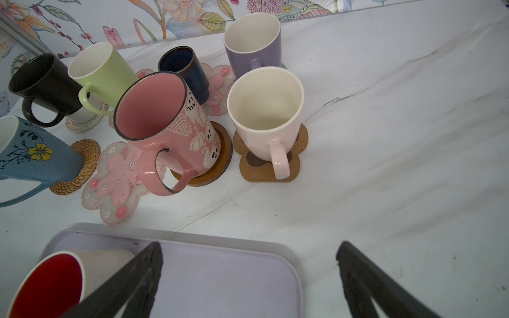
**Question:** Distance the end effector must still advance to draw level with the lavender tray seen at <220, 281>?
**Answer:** 0.065 m

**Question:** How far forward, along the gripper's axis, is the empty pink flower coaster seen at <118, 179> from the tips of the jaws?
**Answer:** 0.200 m

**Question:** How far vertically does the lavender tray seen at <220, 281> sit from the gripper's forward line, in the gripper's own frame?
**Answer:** down by 0.144 m

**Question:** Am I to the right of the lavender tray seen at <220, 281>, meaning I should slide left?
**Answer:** yes

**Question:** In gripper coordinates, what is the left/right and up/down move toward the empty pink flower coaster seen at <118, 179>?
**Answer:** left by 0.225 m, down by 0.097 m

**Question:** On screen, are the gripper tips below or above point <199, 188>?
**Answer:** below

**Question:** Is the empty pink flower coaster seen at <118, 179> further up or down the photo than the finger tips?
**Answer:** up

